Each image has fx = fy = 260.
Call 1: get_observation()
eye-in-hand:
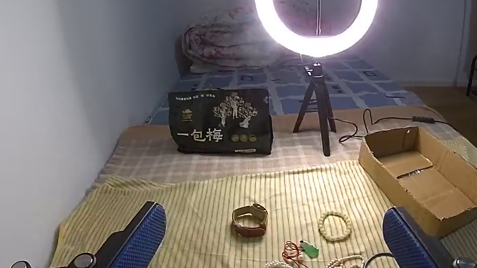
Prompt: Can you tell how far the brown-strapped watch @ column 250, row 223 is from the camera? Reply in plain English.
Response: The brown-strapped watch @ column 250, row 223 has a depth from the camera of 0.419 meters.

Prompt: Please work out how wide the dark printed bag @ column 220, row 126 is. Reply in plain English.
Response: The real-world width of the dark printed bag @ column 220, row 126 is close to 0.148 meters.

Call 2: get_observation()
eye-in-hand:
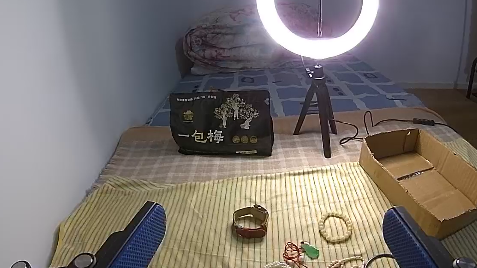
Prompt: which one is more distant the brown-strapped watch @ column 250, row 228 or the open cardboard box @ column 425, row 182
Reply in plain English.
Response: Between the brown-strapped watch @ column 250, row 228 and the open cardboard box @ column 425, row 182, the more distant from the lens is the open cardboard box.

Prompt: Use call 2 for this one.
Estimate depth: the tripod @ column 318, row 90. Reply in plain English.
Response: In camera coordinates, the tripod @ column 318, row 90 has a depth of 0.579 meters.

